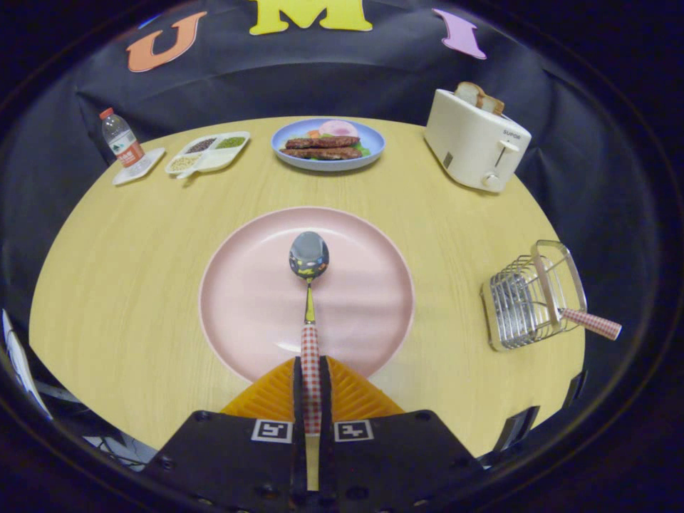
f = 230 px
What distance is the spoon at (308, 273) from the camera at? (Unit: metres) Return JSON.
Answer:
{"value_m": 0.188}
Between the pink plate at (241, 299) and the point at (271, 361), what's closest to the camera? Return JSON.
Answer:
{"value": "point at (271, 361)"}
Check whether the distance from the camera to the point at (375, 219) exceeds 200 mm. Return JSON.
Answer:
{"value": true}
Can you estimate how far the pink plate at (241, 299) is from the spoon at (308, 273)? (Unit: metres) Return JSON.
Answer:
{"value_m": 0.074}
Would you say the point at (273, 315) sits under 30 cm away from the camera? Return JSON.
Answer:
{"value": true}
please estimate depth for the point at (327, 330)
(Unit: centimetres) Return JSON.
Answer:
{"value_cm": 19.1}
